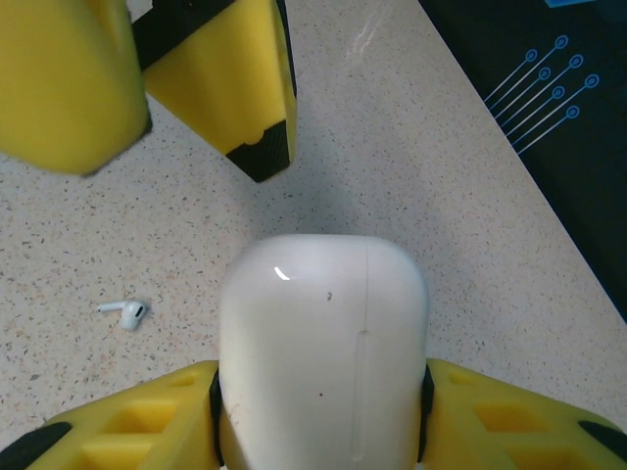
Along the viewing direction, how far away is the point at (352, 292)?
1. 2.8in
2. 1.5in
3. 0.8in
1
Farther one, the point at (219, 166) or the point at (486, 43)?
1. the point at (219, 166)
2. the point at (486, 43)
2
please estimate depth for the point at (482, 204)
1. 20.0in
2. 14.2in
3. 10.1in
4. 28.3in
1
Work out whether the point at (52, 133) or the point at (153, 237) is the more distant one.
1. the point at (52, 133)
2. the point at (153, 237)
2
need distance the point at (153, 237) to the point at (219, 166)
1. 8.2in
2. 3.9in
2
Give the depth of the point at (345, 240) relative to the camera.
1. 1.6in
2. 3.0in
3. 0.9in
2
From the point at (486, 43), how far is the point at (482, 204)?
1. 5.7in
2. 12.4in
2
